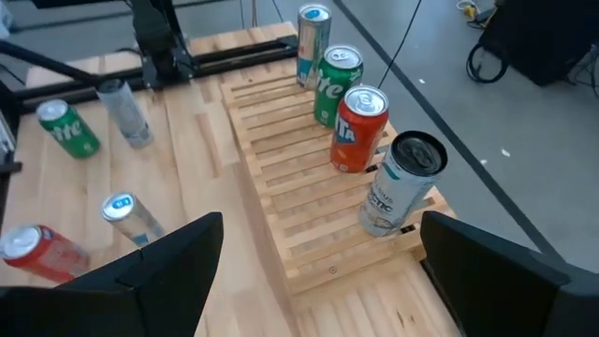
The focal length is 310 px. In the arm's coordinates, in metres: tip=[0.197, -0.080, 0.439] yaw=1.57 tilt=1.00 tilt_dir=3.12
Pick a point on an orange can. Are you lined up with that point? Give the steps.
Orange can: pixel (362, 109)
Where the gripper would land if lowered vertically: below the image
Gap right in the image ≈ 0.074 m
Gap up in the image ≈ 0.233 m
Image right, in the arm's axes = (cos(yaw), sin(yaw)) = (cos(1.57), sin(1.57)) = (0.001, 1.000)
Image up, in the arm's axes = (-sin(yaw), cos(yaw)) = (-1.000, 0.001)
Move = gap right × image right + gap up × image up = 0.074 × (0.001, 1.000) + 0.233 × (-1.000, 0.001) = (-0.233, 0.074) m
Goal = tip + move = (0.197, -0.080) + (-0.233, 0.074) = (-0.036, -0.006) m
Length of the move = √((-0.233)² + 0.074²) = 0.244 m
Lined up (within 0.02 m)? 0.244 ≥ 0.02, so no
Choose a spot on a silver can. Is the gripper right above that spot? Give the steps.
Silver can: pixel (125, 213)
Where the gripper would land if lowered vertically: below the image
Gap right in the image ≈ -0.259 m
Gap up in the image ≈ 0.170 m
Image right, in the arm's axes = (cos(yaw), sin(yaw)) = (cos(1.57), sin(1.57)) = (0.001, 1.000)
Image up, in the arm's axes = (-sin(yaw), cos(yaw)) = (-1.000, 0.001)
Move = gap right × image right + gap up × image up = -0.259 × (0.001, 1.000) + 0.170 × (-1.000, 0.001) = (-0.170, -0.259) m
Goal = tip + move = (0.197, -0.080) + (-0.170, -0.259) = (0.027, -0.339) m
Length of the move = √((-0.170)² + (-0.259)²) = 0.310 m
Lined up (within 0.02 m)? 0.310 ≥ 0.02, so no
